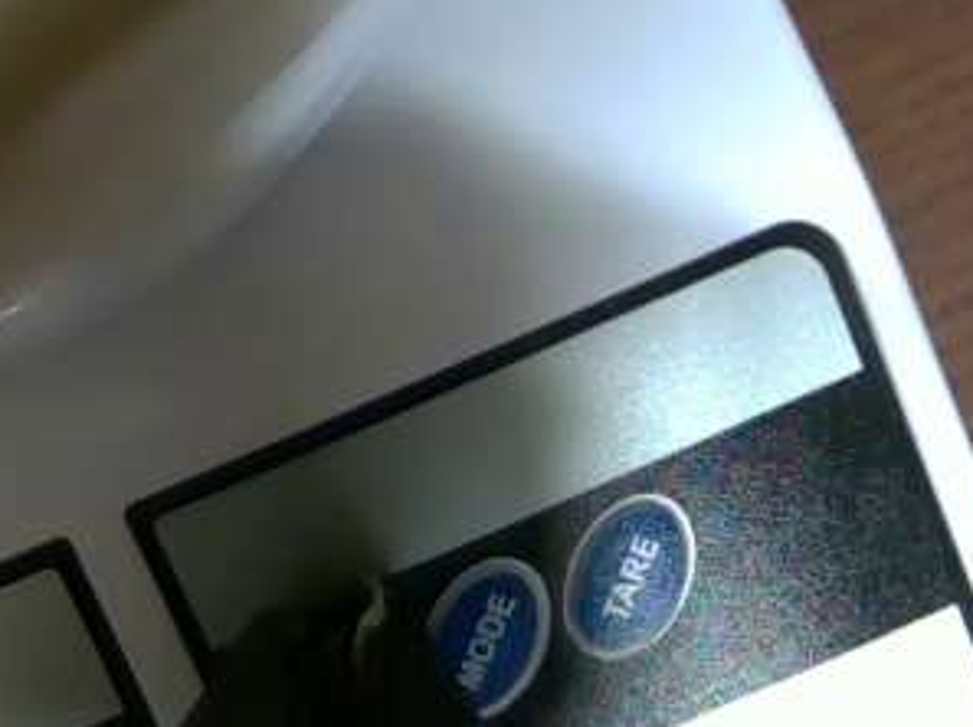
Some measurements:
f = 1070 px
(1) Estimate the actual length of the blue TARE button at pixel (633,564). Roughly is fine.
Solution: 16 mm
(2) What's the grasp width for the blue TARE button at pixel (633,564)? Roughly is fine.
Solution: 11 mm
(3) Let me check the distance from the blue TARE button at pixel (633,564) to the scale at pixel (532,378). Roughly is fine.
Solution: 20 mm
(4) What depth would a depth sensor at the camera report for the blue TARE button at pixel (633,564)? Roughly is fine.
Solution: 97 mm
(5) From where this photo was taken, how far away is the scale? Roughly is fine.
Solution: 96 mm
